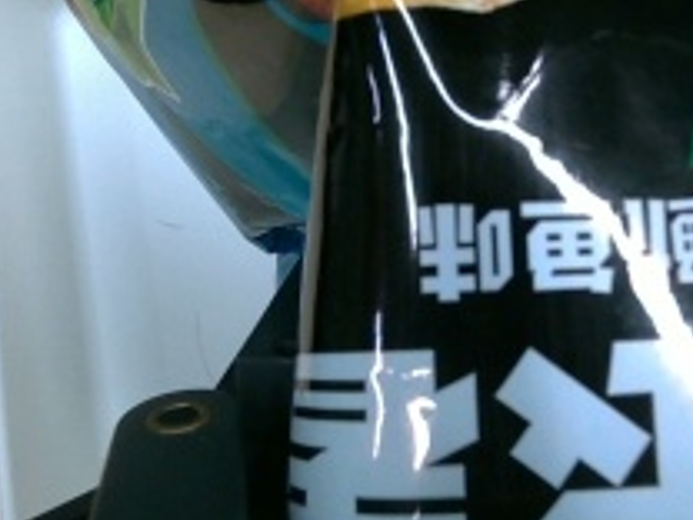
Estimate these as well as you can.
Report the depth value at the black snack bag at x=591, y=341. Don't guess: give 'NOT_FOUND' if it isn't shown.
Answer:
5.8 cm
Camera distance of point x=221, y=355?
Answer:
23.2 cm
